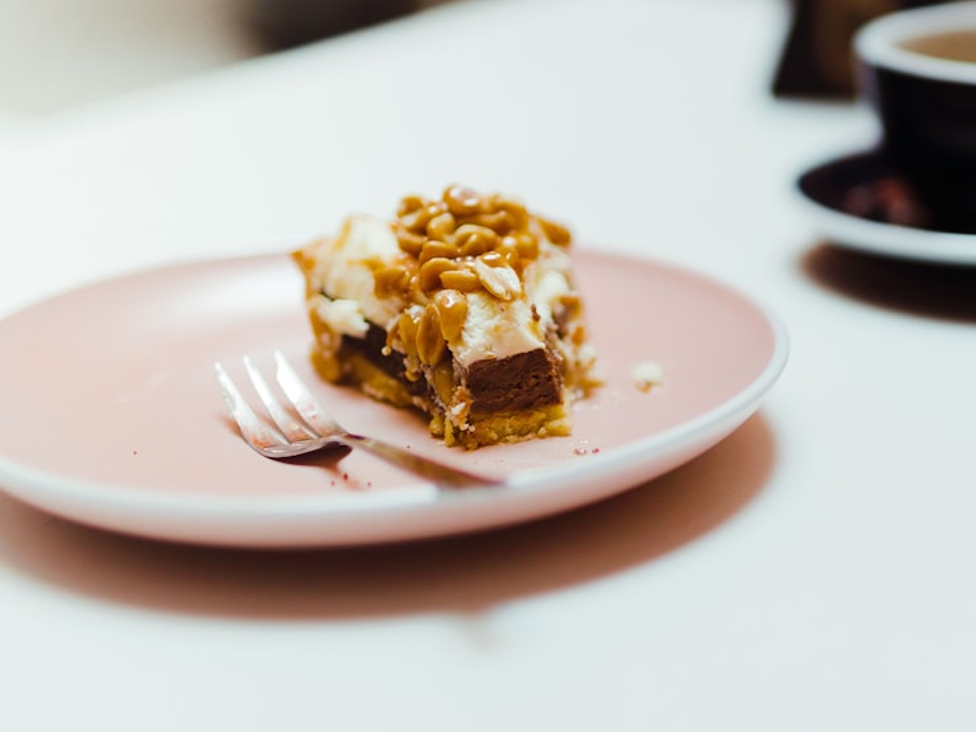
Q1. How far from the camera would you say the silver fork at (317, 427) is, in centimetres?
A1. I'd say 52.2 centimeters.

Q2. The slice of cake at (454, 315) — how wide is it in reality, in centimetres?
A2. Something like 5.8 centimeters.

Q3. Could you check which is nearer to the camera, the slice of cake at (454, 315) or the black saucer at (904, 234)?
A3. The slice of cake is the nearer one.

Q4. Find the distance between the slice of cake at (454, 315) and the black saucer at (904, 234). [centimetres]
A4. That's roughly 16.9 centimeters.

